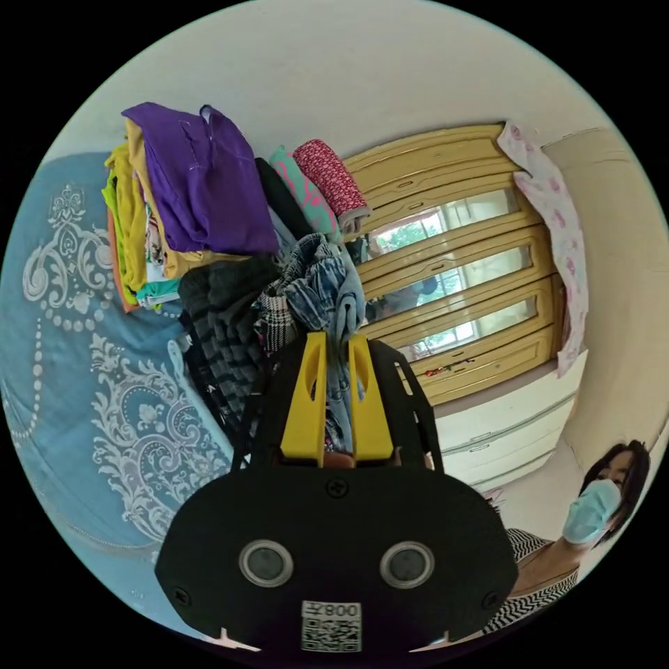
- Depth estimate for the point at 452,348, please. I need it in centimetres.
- 130.1 cm.
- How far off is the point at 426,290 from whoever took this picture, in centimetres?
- 119.2 cm.
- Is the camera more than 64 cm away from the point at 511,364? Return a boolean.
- True
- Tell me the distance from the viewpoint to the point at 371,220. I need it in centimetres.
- 101.5 cm.
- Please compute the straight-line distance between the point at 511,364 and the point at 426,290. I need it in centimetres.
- 99.1 cm.
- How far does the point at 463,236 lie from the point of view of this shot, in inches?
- 38.6 in.
